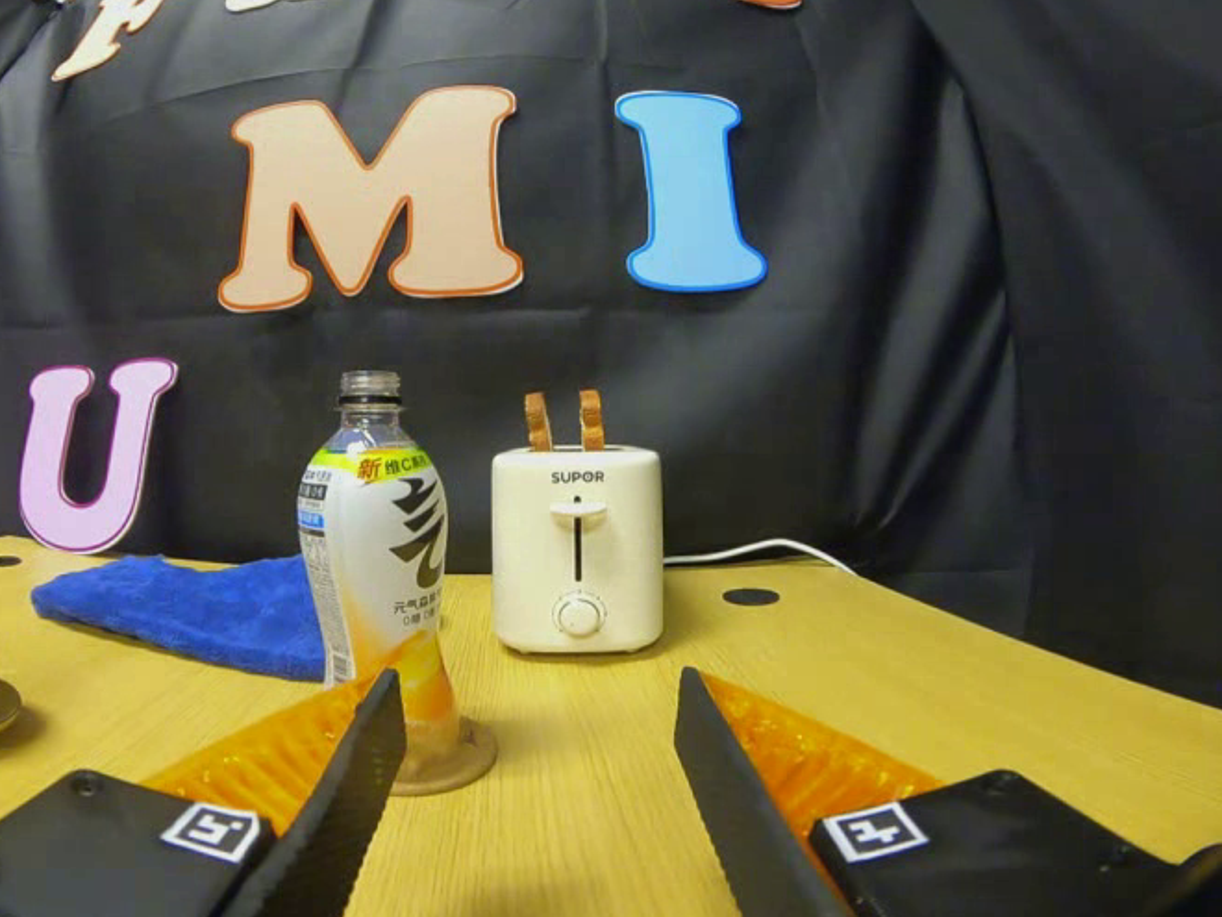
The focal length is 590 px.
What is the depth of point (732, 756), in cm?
9.3
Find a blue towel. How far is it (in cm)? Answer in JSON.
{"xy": [232, 615], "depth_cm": 39.3}
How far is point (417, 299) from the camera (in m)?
0.662
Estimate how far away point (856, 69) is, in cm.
62.5
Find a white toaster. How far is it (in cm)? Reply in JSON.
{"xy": [578, 499], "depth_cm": 39.6}
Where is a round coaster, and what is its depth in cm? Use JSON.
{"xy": [463, 764], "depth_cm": 24.9}
